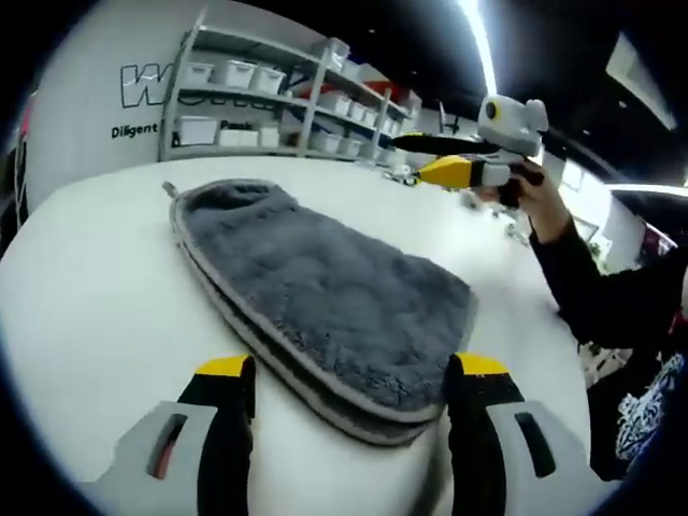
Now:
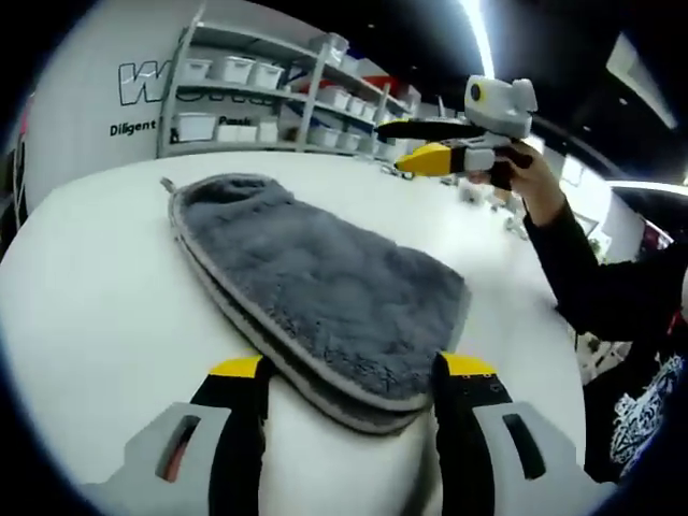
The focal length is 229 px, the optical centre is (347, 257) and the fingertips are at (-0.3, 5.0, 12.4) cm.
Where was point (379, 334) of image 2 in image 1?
[388, 343]
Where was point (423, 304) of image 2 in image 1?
[431, 313]
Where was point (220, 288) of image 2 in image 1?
[224, 297]
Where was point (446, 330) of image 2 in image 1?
[455, 338]
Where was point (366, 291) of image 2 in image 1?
[374, 301]
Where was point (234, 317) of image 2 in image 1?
[239, 328]
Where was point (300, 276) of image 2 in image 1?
[307, 285]
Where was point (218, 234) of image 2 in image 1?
[222, 241]
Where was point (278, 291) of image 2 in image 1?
[286, 302]
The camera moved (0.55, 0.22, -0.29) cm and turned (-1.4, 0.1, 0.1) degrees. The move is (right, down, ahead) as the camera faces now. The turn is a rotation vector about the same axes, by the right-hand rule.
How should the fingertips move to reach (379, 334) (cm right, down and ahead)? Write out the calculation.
Match in image 1: (388, 343)
Lens distortion: small
With the camera's turn undone = (388, 343) rotated by (1.4, -0.1, -0.1) degrees = (387, 337)
Parallax in x = 387 - 379 = 8 px, too small to triangulate
Depth ≈ 13.1 cm
Right of the camera ≈ 1.9 cm
Down from the camera ≈ 4.6 cm
Offset = (right, down, depth) - fingertips = (1.9, 4.6, 13.1) - (-0.3, 5.0, 12.4) = (2.2, -0.4, 0.7) cm
Between the fingers? maybe
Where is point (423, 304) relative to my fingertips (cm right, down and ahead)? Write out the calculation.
Match in image 1: (431, 313)
Lens distortion: small
With the camera's turn undone = (431, 313) rotated by (1.4, -0.1, -0.1) degrees = (430, 307)
Parallax in x = 430 - 423 = 7 px, too small to triangulate
Depth ≈ 16.5 cm
Right of the camera ≈ 5.7 cm
Down from the camera ≈ 3.6 cm
Offset = (right, down, depth) - fingertips = (5.7, 3.6, 16.5) - (-0.3, 5.0, 12.4) = (6.0, -1.4, 4.1) cm
Between the fingers? no
